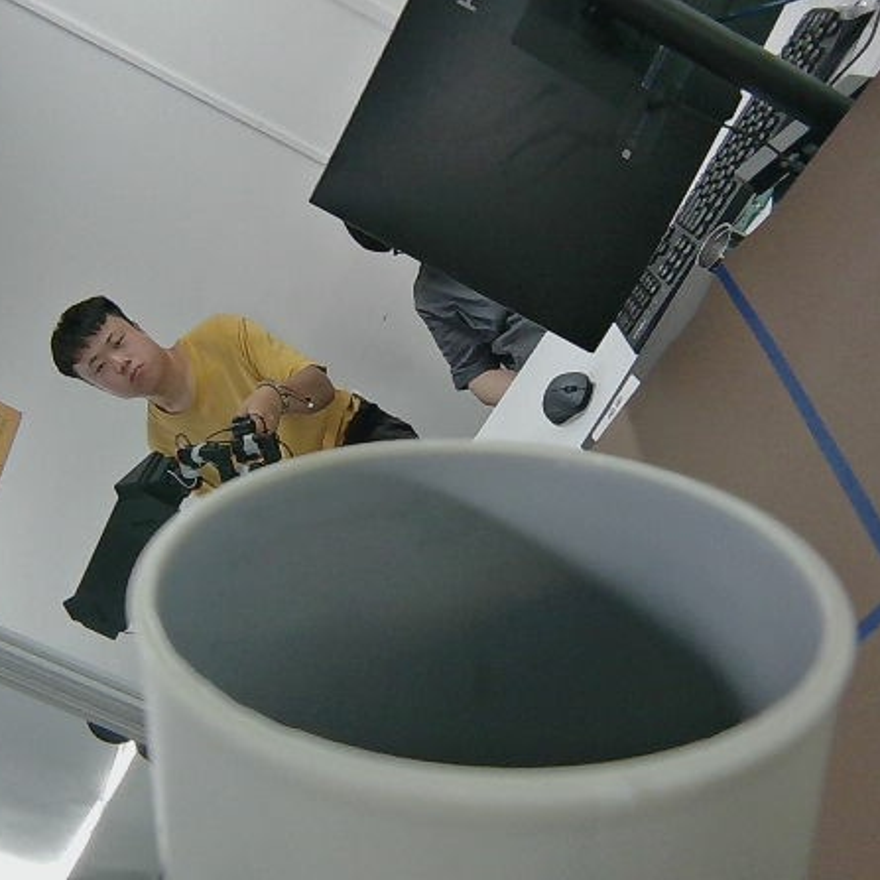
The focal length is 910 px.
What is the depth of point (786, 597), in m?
0.114
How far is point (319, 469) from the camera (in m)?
0.140
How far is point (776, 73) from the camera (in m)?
0.766
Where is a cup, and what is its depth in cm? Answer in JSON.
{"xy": [434, 658], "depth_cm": 14.9}
